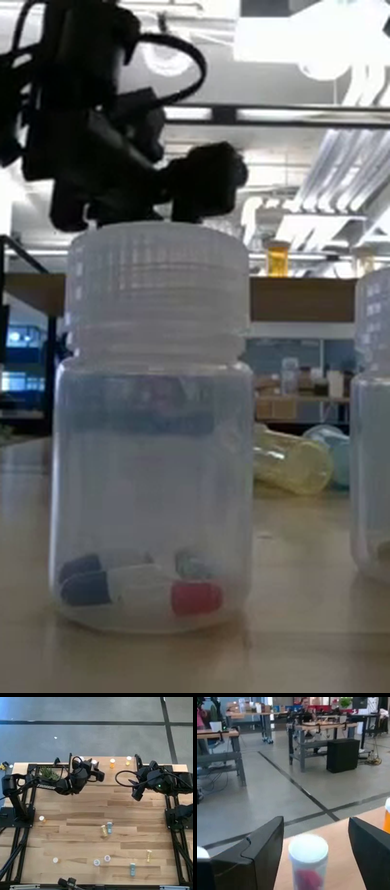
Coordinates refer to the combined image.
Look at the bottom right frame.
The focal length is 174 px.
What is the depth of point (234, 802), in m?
2.31
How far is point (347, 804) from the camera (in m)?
2.19
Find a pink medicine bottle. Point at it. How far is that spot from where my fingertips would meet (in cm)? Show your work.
Where the fingertips would meet: at (319, 825), depth ≈ 11.0 cm
Pink medicine bottle: at (308, 860), depth ≈ 10.3 cm
Forward = object depth − fingertip depth = 10.3 − 11.0 = -0.7 cm
Right of the fingertips ≈ -0.7 cm
Down from the fingertips ≈ 2.0 cm
Straight-line distance = √(forward² + right² + down²) = √((-0.7)² + (-0.7)² + 2.0²) = 2.2 cm
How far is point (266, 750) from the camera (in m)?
4.76
